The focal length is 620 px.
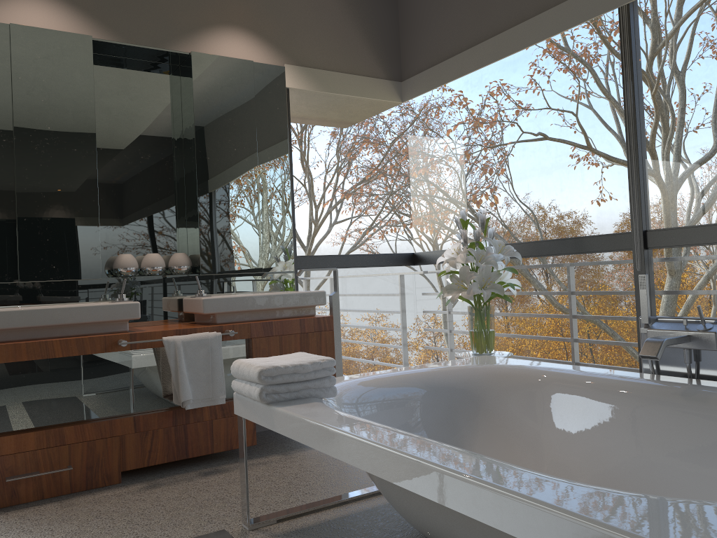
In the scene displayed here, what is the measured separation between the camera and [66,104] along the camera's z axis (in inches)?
130

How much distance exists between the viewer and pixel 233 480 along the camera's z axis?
114 inches

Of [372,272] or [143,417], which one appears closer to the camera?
[143,417]

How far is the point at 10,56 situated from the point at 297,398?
2422mm

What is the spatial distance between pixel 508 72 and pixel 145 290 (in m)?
4.28

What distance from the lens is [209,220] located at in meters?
3.70

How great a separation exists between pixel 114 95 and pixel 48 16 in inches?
20.8

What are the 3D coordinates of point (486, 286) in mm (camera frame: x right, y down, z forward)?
(667, 122, 3241)

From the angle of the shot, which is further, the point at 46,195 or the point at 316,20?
the point at 316,20

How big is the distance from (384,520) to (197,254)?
2.00 m

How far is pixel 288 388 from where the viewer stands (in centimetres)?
216

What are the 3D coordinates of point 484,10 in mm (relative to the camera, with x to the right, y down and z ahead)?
(774, -1555, 3823)

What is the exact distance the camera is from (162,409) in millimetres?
3113

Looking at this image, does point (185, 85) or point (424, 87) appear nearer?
point (185, 85)

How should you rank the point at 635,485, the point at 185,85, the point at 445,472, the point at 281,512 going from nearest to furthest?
1. the point at 445,472
2. the point at 635,485
3. the point at 281,512
4. the point at 185,85

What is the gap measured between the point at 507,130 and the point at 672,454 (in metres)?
4.47

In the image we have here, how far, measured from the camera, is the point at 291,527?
2329 mm

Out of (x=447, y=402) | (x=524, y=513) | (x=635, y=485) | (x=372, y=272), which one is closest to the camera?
(x=524, y=513)

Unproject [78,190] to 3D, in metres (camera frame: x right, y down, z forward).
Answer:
(-1.50, -0.38, 3.32)

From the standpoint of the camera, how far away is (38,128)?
3.23 meters

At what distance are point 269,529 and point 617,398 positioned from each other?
137 centimetres

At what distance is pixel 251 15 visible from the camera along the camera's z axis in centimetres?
393

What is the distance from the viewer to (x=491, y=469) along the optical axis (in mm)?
1310
